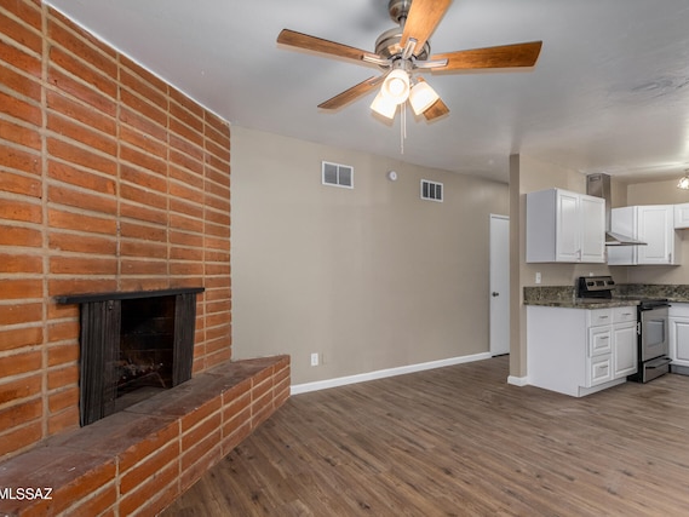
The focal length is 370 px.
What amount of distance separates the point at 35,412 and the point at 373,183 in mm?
3429

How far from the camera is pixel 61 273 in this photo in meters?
1.75

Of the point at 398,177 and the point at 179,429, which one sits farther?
the point at 398,177

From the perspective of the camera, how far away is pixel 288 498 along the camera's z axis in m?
2.02

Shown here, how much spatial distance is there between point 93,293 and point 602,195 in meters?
5.49

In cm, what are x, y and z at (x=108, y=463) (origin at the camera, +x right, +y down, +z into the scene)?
(-101, 88, 157)

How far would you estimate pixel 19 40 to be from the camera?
5.21 ft

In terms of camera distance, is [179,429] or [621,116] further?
[621,116]

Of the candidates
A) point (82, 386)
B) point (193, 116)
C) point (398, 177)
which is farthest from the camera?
point (398, 177)

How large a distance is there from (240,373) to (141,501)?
46.4 inches

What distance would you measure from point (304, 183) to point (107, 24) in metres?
2.07

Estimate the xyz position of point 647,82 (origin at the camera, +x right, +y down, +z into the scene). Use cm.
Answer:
(199, -116, 248)

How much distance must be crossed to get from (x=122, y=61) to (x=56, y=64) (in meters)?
0.45

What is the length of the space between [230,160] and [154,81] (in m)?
1.01

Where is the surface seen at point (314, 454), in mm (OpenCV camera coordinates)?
(-205, 1316, 2483)

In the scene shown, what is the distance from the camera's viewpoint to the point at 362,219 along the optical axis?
410 centimetres

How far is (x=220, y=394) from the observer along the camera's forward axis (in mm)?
2428

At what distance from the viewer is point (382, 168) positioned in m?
4.24

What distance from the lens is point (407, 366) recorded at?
441cm

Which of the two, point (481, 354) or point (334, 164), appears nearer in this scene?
point (334, 164)

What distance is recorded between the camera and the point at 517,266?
4058 millimetres

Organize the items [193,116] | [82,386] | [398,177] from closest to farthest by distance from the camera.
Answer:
[82,386], [193,116], [398,177]

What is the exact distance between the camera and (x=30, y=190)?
1.62m
